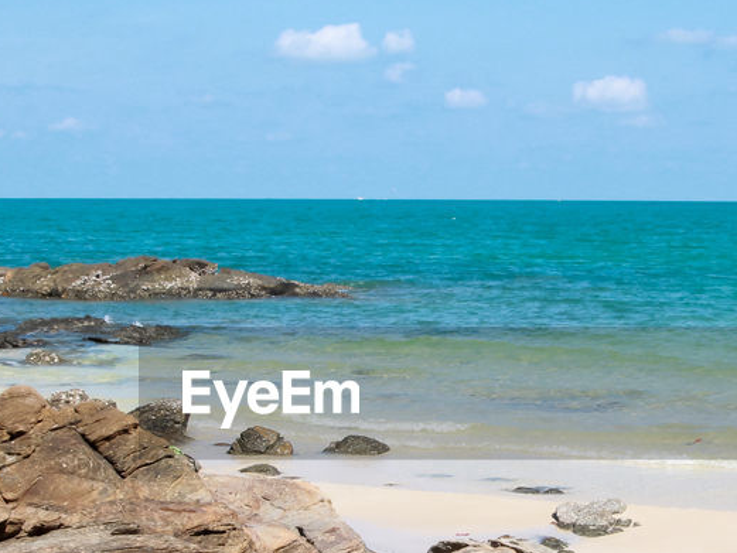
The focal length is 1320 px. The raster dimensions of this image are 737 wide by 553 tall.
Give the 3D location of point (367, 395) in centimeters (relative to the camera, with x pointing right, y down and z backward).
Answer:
(-2, 216, -2390)

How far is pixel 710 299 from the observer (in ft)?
147

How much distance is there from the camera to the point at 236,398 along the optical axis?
23.3 m

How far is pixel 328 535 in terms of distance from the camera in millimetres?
10838

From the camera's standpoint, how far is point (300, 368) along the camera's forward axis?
27.5 m

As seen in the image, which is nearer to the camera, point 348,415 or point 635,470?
point 635,470

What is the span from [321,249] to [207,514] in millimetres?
67639

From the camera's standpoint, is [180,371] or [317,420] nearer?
[317,420]

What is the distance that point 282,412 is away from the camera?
2188 cm

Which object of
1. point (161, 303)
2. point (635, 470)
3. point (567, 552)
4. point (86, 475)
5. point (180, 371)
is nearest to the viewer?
point (86, 475)

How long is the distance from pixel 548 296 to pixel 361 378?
68.5ft

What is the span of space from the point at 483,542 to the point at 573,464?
539cm

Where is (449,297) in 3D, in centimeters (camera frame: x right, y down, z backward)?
(278, 75, -4545)

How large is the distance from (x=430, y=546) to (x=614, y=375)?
1424 centimetres

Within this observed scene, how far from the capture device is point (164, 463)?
10.4m

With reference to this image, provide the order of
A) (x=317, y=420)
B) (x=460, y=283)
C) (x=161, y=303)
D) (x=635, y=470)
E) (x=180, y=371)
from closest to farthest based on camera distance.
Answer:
(x=635, y=470)
(x=317, y=420)
(x=180, y=371)
(x=161, y=303)
(x=460, y=283)

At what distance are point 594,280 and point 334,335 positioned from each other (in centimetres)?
2124

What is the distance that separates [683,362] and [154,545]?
20744 millimetres

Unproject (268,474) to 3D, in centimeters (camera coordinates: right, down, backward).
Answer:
(-112, 222, -1472)

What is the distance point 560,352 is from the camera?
30.1m

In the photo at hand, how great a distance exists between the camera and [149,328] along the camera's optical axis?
112ft

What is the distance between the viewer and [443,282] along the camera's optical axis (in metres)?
52.3

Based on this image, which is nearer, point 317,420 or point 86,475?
point 86,475
